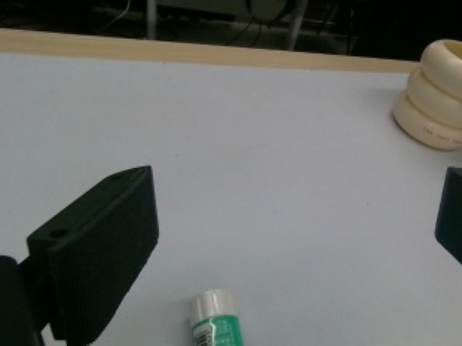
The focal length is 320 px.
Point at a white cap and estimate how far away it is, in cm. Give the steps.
Position in the image: (211, 305)
Edge pixels: (190, 311), (231, 299)
Apparent span = sqrt((231 - 190)^2 + (311 - 299)^2) = 43 px
True span: about 2.2 cm
Depth = focal length * true span / apparent span = 320 * 2.2 / 43 = 16.4 cm
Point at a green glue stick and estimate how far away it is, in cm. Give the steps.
Position in the image: (216, 330)
Edge pixels: (192, 326), (238, 321)
Apparent span = sqrt((238 - 192)^2 + (326 - 321)^2) = 46 px
True span: about 2.3 cm
Depth = focal length * true span / apparent span = 320 * 2.3 / 46 = 16.0 cm
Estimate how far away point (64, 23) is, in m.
1.317
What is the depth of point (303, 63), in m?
0.500
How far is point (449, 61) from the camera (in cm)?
33.3
